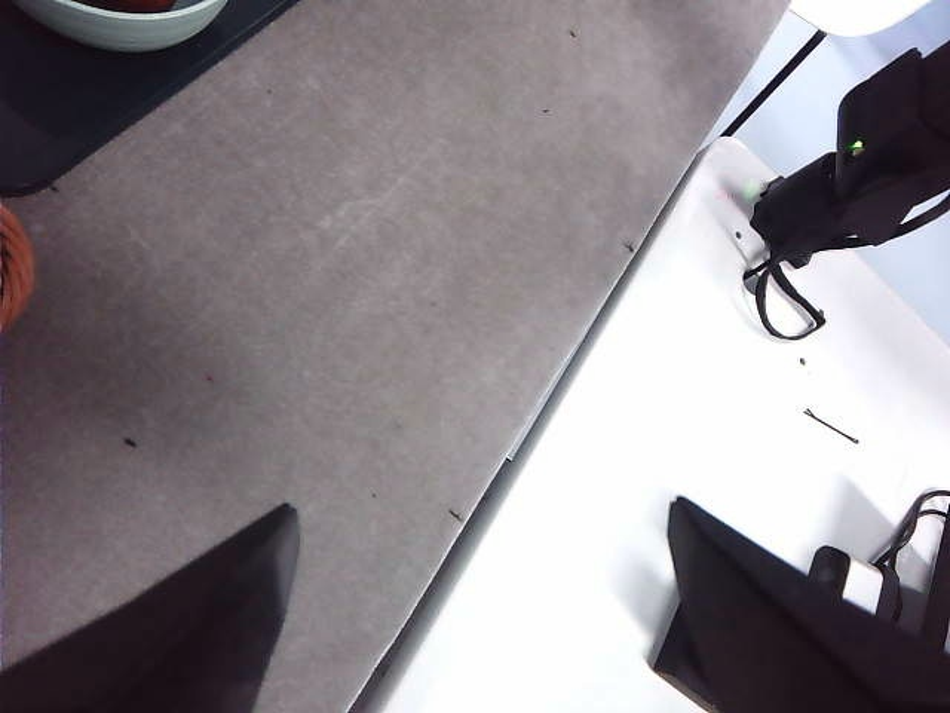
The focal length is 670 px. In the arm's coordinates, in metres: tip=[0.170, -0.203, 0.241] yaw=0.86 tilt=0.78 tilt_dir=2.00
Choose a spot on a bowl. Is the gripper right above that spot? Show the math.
Bowl: at (91, 25)
Where the gripper would land: (308, 567)
Gap right in the image ≈ -0.118 m
Gap up in the image ≈ 0.222 m
Image right, in the arm's axes = (cos(yaw), sin(yaw)) = (cos(0.86), sin(0.86)) = (0.652, 0.758)
Image up, in the arm's axes = (-sin(yaw), cos(yaw)) = (-0.758, 0.652)
Move = gap right × image right + gap up × image up = -0.118 × (0.652, 0.758) + 0.222 × (-0.758, 0.652) = (-0.245, 0.055) m
Goal = tip + move = (0.170, -0.203) + (-0.245, 0.055) = (-0.075, -0.148) m
Distance to move = √((-0.245)² + 0.055²) = 0.251 m
Lined up (within 0.02 m)? 0.251 ≥ 0.02, so no
